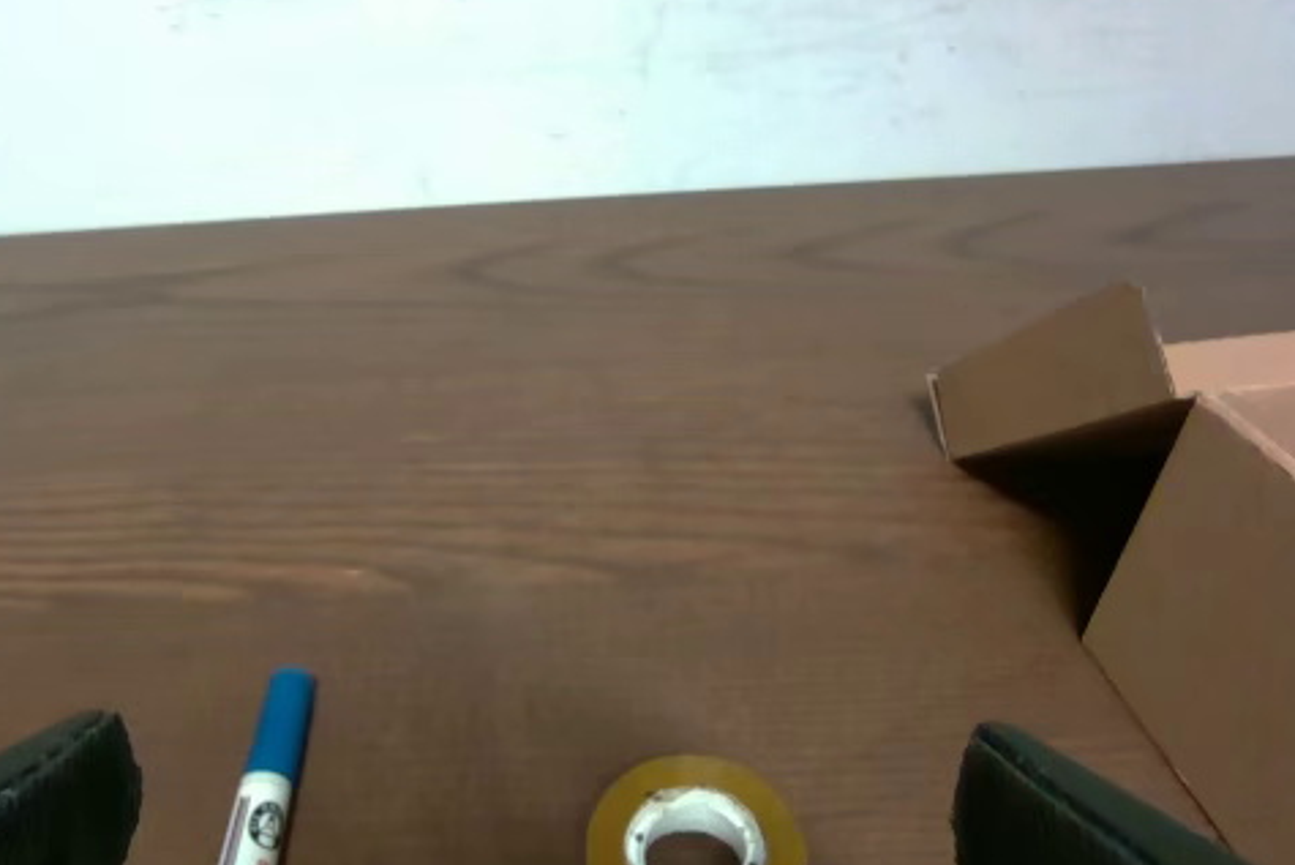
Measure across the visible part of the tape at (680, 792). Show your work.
Actual span ≈ 5.6 cm
Opposite edges: (587, 848), (805, 848)
Span in pixels = 805 - 587 = 218 px
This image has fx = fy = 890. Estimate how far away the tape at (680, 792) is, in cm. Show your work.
Depth = focal length * actual span / span in pixels = 890 * 5.6 / 218 = 22.9 cm
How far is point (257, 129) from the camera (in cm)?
56.8
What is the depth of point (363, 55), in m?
0.54
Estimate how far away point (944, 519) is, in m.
0.34
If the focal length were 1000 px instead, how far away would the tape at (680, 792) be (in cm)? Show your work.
Depth = focal length * actual span / span in pixels = 1000 * 5.6 / 218 = 25.7 cm
